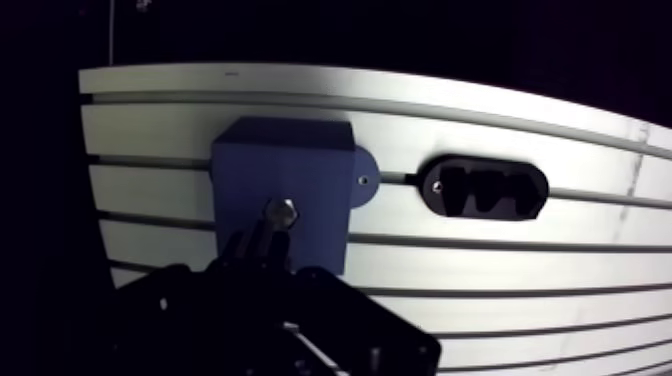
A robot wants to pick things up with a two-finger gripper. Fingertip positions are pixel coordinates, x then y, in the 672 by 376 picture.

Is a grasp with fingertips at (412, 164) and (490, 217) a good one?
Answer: No

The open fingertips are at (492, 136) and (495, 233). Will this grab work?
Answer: Yes

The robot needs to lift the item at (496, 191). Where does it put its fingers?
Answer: [[476, 143], [497, 228]]

